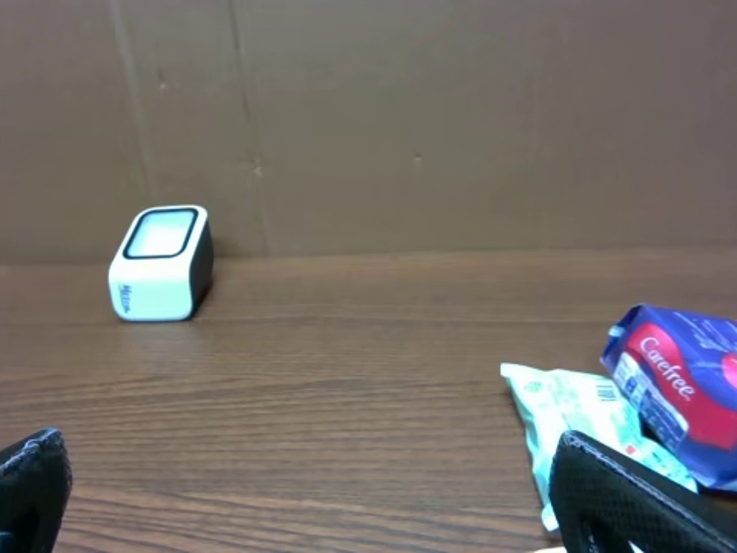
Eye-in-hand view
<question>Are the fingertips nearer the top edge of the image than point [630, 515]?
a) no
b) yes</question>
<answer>b</answer>
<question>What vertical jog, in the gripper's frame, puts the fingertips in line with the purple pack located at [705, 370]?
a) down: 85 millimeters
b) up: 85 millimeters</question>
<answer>a</answer>
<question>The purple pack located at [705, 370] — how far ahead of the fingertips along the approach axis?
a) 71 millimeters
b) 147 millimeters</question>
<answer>b</answer>
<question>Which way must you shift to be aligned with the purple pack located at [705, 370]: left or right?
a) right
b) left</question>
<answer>a</answer>
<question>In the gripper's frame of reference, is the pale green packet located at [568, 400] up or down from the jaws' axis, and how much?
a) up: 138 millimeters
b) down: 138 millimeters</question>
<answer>b</answer>
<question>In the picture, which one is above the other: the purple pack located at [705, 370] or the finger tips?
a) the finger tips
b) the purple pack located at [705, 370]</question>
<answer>b</answer>
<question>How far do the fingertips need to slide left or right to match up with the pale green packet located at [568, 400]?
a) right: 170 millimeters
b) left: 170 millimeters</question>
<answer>a</answer>
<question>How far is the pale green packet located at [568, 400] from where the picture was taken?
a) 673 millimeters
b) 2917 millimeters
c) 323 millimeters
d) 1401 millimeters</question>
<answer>c</answer>
